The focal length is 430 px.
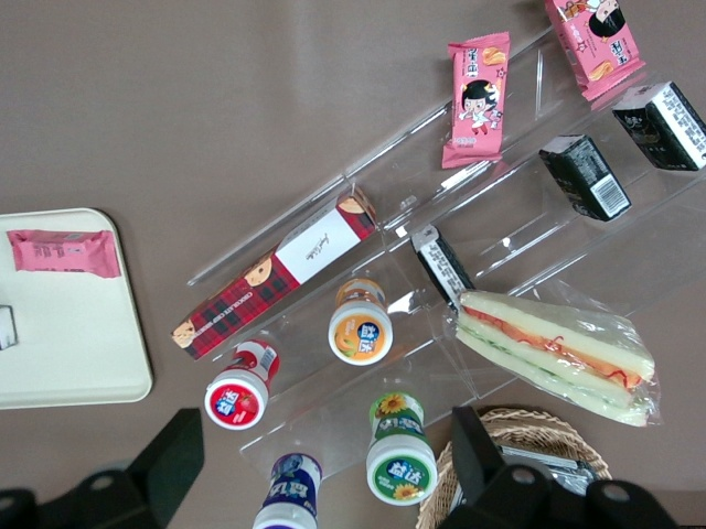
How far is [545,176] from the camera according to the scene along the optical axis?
0.485 meters

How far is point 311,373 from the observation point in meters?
0.540

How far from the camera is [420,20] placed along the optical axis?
1.471 feet

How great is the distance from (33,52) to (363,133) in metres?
0.379

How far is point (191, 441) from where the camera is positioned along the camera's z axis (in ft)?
0.423

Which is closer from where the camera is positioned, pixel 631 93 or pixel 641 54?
pixel 631 93

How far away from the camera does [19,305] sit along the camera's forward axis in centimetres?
55.3

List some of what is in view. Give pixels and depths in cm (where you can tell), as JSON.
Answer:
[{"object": "small black carton", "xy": [442, 261], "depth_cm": 36.9}, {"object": "sandwich", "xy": [552, 355], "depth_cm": 31.2}, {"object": "clear acrylic display rack", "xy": [498, 237]}, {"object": "wicker basket", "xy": [487, 419]}]

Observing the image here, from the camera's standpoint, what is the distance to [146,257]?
0.531m

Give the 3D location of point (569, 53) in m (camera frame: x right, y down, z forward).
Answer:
(0.204, -0.204, 0.405)

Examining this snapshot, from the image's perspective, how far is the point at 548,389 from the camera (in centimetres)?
31.7

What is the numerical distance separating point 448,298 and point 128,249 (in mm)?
399

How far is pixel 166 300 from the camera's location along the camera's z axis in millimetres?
545

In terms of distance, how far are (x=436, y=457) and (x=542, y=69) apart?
0.507 meters

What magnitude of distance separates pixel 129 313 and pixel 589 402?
526mm

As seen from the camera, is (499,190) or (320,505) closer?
(499,190)

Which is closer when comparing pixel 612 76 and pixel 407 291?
pixel 612 76

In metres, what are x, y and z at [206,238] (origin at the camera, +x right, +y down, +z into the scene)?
(-0.185, -0.033, 0.521)
